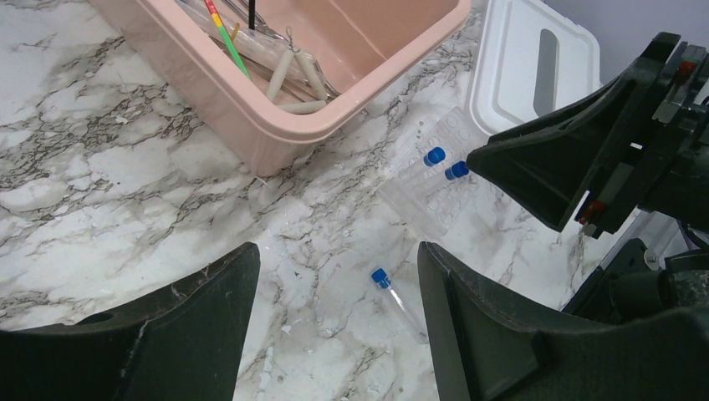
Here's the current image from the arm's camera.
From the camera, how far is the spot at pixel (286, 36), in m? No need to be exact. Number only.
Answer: 0.38
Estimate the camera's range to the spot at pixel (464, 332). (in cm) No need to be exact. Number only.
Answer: 9
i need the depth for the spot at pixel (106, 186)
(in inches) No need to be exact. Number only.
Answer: 11
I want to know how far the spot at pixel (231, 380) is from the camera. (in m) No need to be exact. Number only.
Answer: 0.11
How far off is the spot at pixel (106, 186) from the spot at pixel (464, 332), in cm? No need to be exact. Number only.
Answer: 30
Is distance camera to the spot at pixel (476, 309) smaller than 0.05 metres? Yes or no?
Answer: no
